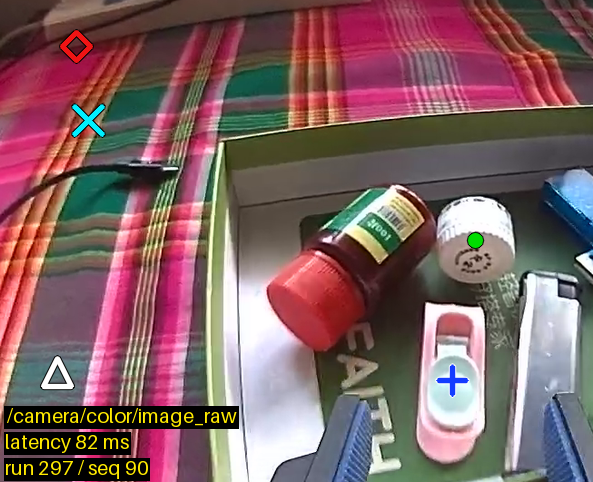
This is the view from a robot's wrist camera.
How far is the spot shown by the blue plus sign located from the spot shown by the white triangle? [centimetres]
approx. 14.2cm
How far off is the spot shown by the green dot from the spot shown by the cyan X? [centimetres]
approx. 23.8cm
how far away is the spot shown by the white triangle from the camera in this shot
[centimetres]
approx. 19.3cm
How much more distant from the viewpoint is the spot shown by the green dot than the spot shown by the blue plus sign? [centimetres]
approx. 3.4cm
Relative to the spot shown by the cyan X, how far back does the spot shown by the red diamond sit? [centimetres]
approx. 8.4cm
